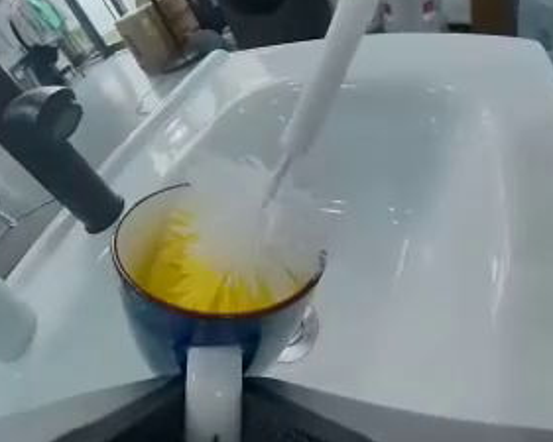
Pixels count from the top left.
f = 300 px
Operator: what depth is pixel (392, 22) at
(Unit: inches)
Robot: 52.7 inches
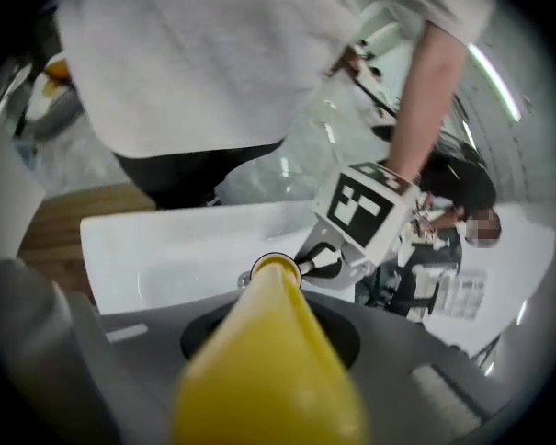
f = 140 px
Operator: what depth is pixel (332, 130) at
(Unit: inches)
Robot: 64.9 inches
